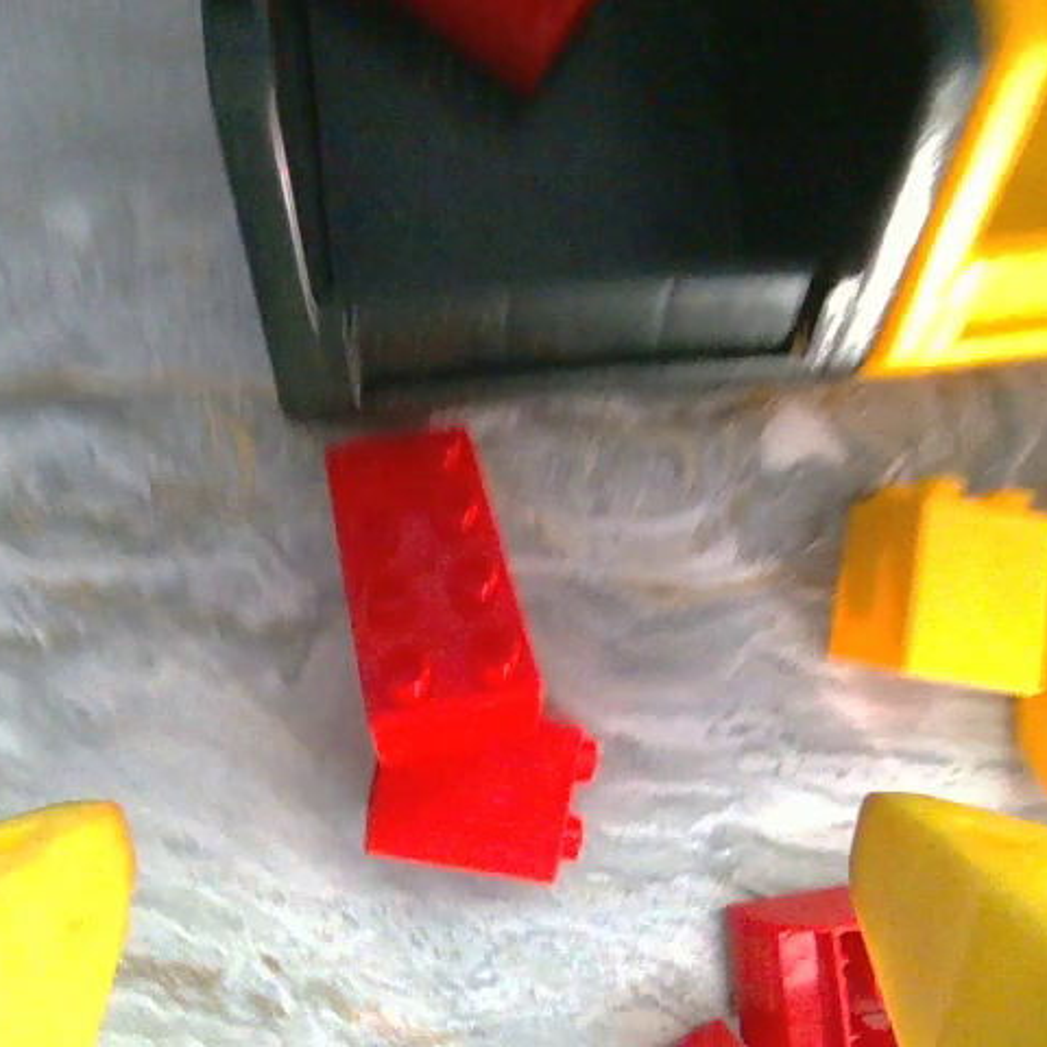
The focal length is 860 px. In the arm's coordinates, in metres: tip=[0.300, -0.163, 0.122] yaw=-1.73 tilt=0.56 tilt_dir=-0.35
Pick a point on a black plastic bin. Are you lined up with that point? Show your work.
Black plastic bin: pixel (705, 201)
Spot straight below the gripper: (445, 750)
Offset right in the picture ≈ 0.065 m
Offset up in the picture ≈ 0.122 m
Picture right, in the arm's axes = (cos(yaw), sin(yaw)) = (cos(-1.73), sin(-1.73)) = (-0.159, -0.987)
Picture up, in the arm's axes = (-sin(yaw), cos(yaw)) = (0.987, -0.159)
Move = offset right × picture right + offset up × picture up = 0.065 × (-0.159, -0.987) + 0.122 × (0.987, -0.159) = (0.110, -0.084) m
Target = tip + move = (0.300, -0.163) + (0.110, -0.084) = (0.410, -0.247) m
Distance to move = √(0.110² + (-0.084)²) = 0.138 m
Lined up (within 0.02 m)? 0.138 ≥ 0.02, so no
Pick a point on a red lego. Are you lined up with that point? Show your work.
Red lego: pixel (448, 666)
Spot straight below the gripper: (445, 750)
Offset right in the picture ≈ 0.001 m
Offset up in the picture ≈ 0.015 m
Picture right, in the arm's axes = (cos(yaw), sin(yaw)) = (cos(-1.73), sin(-1.73)) = (-0.159, -0.987)
Picture up, in the arm's axes = (-sin(yaw), cos(yaw)) = (0.987, -0.159)
Move = offset right × picture right + offset up × picture up = 0.001 × (-0.159, -0.987) + 0.015 × (0.987, -0.159) = (0.015, -0.003) m
Target = tip + move = (0.300, -0.163) + (0.015, -0.003) = (0.315, -0.166) m
Distance to move = √(0.015² + (-0.003)²) = 0.015 m
Lined up (within 0.02 m)? 0.015 < 0.02, so yes
